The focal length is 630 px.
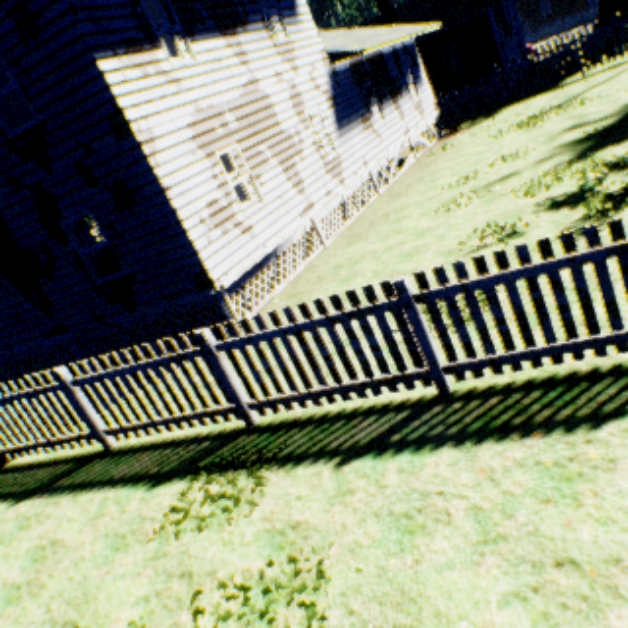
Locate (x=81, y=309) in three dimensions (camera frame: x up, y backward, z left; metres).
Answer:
(0.09, -15.84, 5.53)

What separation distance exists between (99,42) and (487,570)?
1185 cm

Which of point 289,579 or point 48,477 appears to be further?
point 48,477

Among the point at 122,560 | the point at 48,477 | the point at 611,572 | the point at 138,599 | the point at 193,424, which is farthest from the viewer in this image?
the point at 48,477

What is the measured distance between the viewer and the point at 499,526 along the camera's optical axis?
208 inches

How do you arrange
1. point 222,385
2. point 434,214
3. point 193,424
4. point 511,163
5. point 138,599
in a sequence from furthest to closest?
1. point 511,163
2. point 434,214
3. point 193,424
4. point 222,385
5. point 138,599

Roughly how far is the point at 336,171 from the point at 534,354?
1364 centimetres

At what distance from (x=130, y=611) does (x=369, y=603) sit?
283 centimetres

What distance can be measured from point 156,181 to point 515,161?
10493 millimetres

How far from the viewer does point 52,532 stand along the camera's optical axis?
29.9 feet

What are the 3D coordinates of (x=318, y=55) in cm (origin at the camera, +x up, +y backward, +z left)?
(817, -2039, -25)

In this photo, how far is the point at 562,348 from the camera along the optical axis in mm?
6914

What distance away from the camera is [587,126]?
18464 mm

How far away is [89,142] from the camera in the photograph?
44.0 ft

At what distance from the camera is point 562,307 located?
22.1 feet

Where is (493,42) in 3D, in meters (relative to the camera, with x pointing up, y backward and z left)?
(14.64, -33.73, -9.82)

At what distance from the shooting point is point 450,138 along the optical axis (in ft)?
92.4

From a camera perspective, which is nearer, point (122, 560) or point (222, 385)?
point (122, 560)

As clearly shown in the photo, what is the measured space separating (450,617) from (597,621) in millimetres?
1103

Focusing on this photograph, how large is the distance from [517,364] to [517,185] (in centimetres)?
962

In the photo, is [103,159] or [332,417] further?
[103,159]

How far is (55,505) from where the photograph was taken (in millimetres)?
9920

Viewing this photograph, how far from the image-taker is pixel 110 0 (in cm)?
1312
